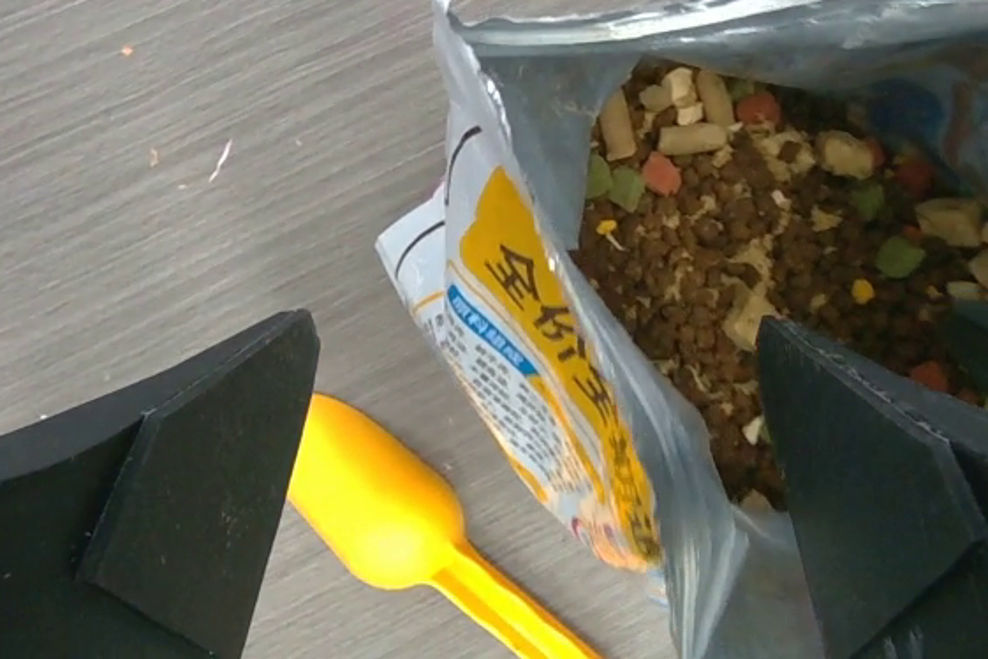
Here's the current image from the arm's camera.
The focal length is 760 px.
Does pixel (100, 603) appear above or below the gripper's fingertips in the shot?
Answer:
below
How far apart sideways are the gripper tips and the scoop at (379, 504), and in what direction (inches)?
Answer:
left by 3.0
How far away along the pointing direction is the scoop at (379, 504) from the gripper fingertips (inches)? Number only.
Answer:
2.1
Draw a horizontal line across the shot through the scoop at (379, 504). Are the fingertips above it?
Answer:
yes
